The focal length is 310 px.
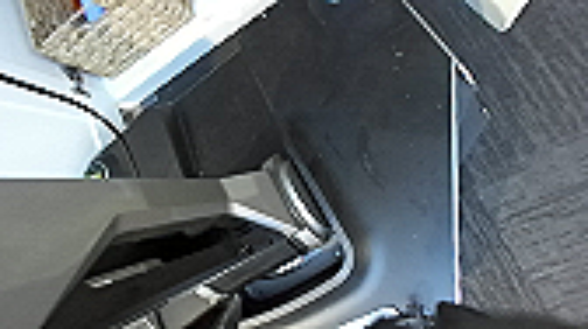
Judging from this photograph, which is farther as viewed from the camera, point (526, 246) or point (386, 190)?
point (526, 246)

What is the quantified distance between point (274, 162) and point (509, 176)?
1.689 feet

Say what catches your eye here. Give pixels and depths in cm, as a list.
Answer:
- basket (110, 29): 68.7 cm
- floor (526, 176): 59.5 cm

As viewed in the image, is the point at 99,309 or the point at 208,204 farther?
the point at 208,204

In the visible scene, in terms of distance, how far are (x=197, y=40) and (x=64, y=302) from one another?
0.779 metres

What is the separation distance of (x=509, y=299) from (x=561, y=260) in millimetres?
118

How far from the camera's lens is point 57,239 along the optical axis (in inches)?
5.12

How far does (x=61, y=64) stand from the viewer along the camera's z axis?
0.753m

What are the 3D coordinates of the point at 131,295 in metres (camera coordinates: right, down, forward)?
(-0.078, 0.065, 0.154)

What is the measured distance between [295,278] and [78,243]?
0.354m

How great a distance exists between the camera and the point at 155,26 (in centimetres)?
73.4

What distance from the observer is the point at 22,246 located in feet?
0.388

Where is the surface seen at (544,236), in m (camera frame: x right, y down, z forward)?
(0.495, 0.132, 0.581)

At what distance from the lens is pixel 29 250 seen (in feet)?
0.392

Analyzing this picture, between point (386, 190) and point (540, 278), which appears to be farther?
point (540, 278)

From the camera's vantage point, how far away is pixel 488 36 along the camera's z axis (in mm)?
625

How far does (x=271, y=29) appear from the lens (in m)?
0.493

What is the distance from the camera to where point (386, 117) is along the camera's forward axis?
0.399 meters
